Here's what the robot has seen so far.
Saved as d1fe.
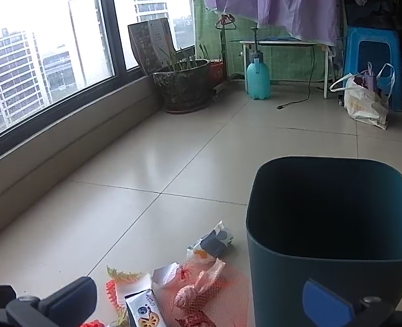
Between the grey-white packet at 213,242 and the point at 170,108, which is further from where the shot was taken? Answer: the point at 170,108
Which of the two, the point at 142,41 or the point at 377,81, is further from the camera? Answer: the point at 142,41
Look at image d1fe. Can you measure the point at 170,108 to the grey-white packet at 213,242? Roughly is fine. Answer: 1.1 meters
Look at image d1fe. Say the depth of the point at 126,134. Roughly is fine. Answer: 1.5 meters
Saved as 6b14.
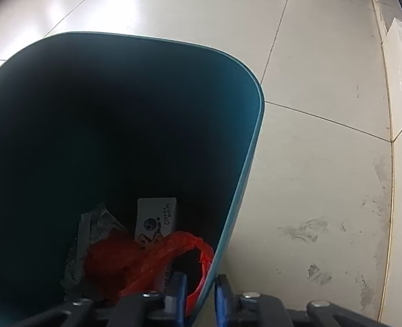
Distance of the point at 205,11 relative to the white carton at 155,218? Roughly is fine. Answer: 0.6 meters
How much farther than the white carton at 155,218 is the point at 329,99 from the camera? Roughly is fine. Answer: 0.2 meters
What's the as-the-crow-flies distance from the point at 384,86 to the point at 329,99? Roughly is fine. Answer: 0.2 meters
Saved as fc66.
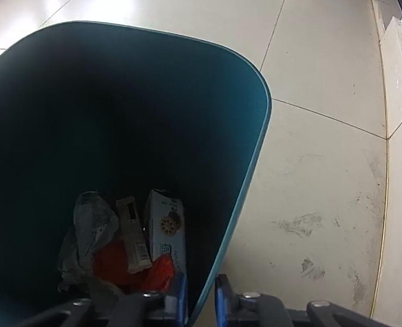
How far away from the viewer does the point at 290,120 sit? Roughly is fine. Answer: 0.6 meters
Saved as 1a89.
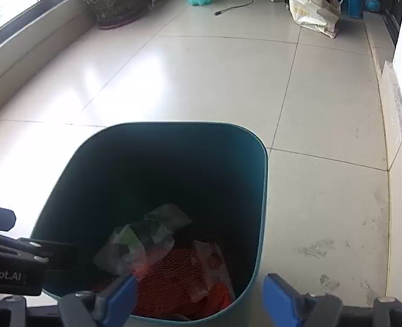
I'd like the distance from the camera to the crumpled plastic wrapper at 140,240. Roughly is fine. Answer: 0.4 meters
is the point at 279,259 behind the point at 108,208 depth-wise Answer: yes
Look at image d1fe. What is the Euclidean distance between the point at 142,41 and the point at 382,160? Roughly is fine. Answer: 1.4 meters
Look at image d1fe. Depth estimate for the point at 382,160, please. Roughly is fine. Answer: 1.0 meters
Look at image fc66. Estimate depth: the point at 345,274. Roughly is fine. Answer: 0.4 meters
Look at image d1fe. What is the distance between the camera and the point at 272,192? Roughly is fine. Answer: 0.5 meters
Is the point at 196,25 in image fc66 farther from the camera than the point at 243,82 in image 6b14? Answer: yes
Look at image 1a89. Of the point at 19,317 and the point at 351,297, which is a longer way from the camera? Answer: the point at 351,297
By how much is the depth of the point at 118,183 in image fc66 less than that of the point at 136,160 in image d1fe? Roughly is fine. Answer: 0.8 meters
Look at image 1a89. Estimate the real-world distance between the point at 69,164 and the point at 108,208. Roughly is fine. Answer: 0.1 meters
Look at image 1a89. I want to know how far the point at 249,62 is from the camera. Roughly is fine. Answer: 1.0 meters
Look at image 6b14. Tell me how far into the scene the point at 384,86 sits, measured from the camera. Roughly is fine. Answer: 0.6 meters
